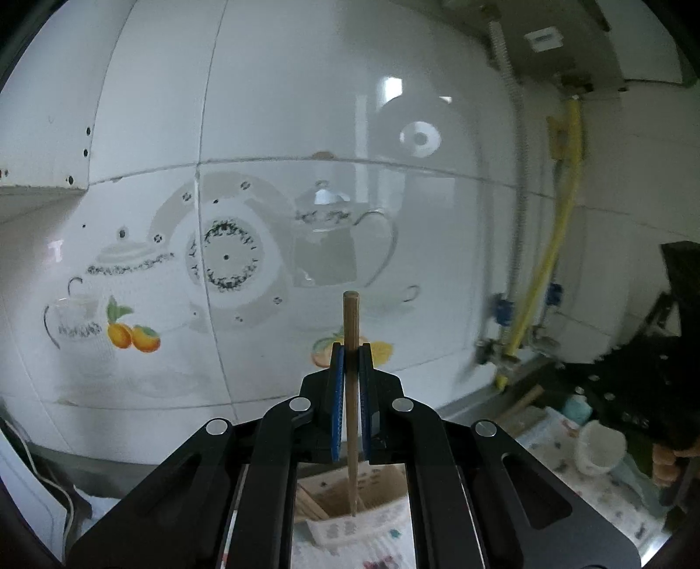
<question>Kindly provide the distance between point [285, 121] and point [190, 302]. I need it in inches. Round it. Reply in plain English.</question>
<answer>As the crow flies, point [285, 121] to point [190, 302] is 7 inches.</answer>
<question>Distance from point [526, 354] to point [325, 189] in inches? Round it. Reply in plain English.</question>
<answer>The distance separating point [325, 189] and point [526, 354] is roughly 20 inches.</answer>
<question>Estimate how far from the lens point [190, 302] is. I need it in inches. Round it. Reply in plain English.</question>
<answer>In camera coordinates, point [190, 302] has a depth of 9 inches.</answer>
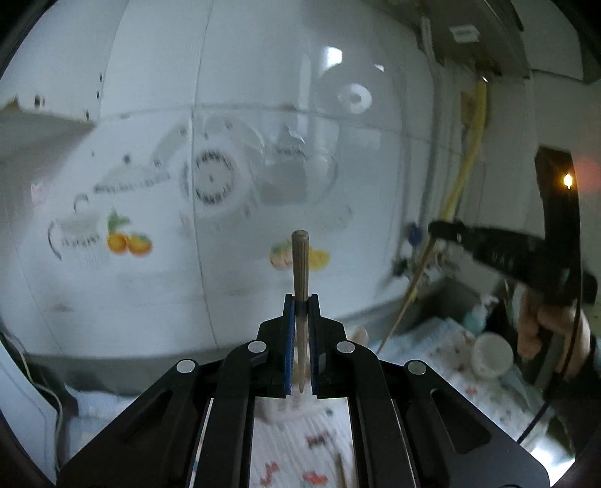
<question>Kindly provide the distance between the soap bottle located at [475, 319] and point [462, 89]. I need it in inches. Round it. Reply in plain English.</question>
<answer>As the crow flies, the soap bottle located at [475, 319] to point [462, 89] is 23 inches.</answer>
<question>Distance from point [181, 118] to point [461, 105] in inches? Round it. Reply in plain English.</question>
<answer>The distance separating point [461, 105] and point [181, 118] is roughly 23 inches.</answer>
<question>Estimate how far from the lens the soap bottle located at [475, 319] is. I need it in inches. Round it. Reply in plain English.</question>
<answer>In camera coordinates, the soap bottle located at [475, 319] has a depth of 18 inches.</answer>
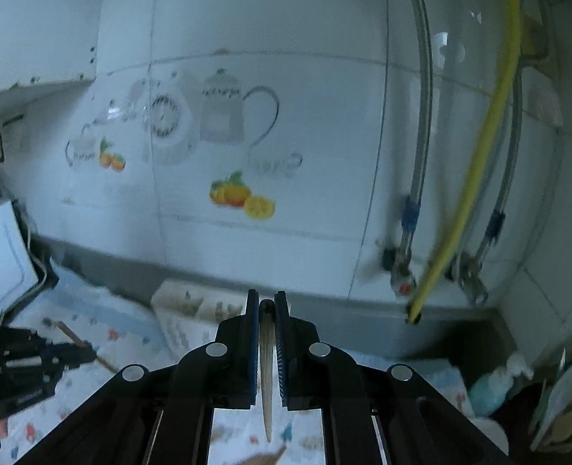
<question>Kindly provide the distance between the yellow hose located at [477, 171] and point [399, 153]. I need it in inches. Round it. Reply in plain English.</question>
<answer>As the crow flies, the yellow hose located at [477, 171] to point [399, 153] is 4 inches.</answer>
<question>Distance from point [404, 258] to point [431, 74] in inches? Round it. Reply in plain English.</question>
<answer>The distance separating point [431, 74] and point [404, 258] is roughly 9 inches.</answer>
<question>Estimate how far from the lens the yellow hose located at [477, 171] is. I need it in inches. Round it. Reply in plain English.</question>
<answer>In camera coordinates, the yellow hose located at [477, 171] has a depth of 10 inches.</answer>
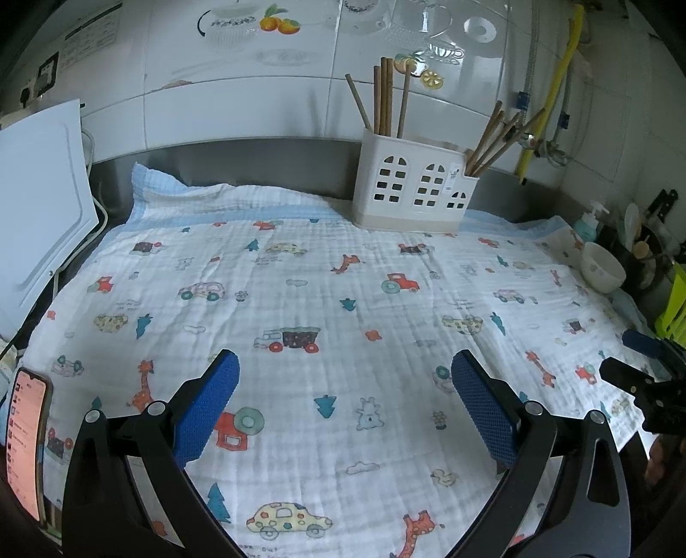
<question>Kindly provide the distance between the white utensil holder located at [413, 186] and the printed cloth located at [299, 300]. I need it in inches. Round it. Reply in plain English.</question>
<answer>As the crow flies, the white utensil holder located at [413, 186] to the printed cloth located at [299, 300] is 9 inches.</answer>
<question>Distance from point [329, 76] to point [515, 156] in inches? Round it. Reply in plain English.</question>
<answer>The distance separating point [515, 156] and point [329, 76] is roughly 17 inches.</answer>
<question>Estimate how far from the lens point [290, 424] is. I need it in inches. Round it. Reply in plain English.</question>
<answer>In camera coordinates, point [290, 424] has a depth of 6 inches.</answer>
